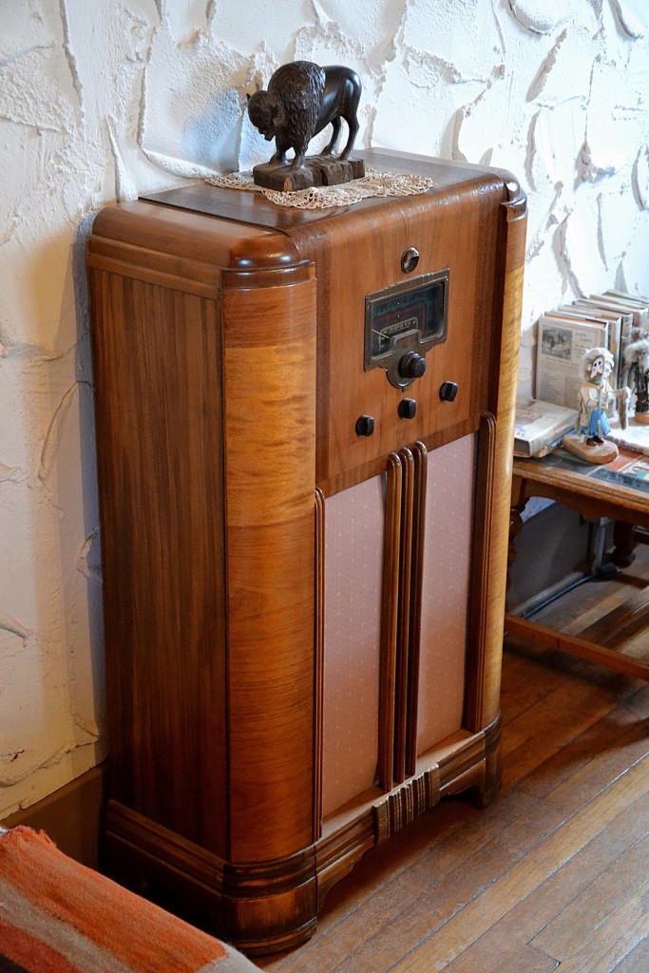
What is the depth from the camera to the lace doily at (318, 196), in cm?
195.9
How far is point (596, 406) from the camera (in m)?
2.91
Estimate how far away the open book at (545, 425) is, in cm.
298.8
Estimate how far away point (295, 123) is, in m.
1.96
